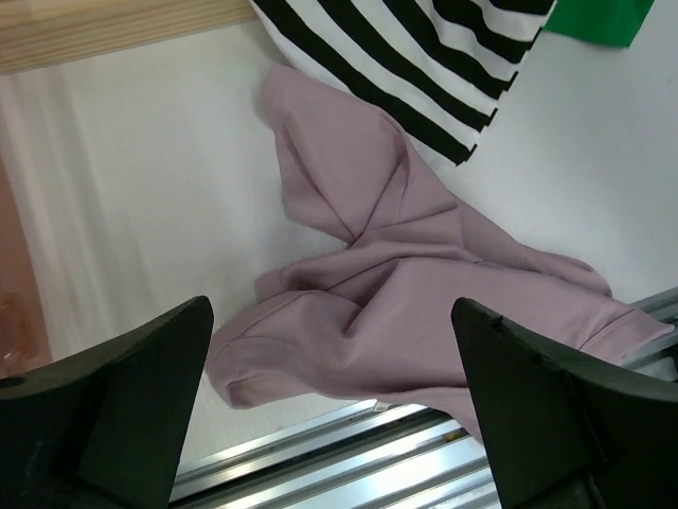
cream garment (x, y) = Not in view
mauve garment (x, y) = (424, 308)
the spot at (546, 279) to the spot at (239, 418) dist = 26.4 centimeters
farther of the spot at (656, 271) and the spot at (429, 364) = The spot at (656, 271)
